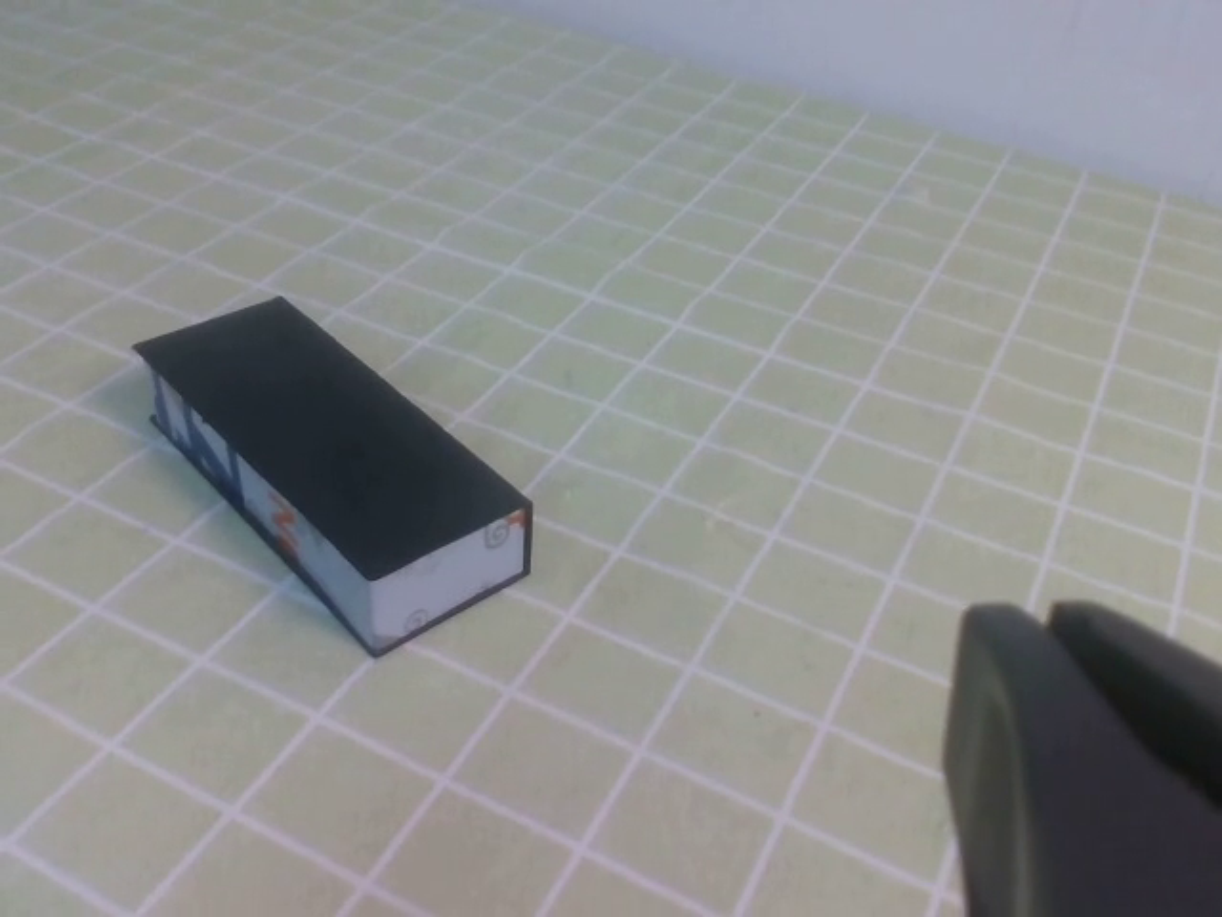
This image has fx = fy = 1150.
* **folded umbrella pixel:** not visible
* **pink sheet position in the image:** not in view
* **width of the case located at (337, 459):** 7 cm
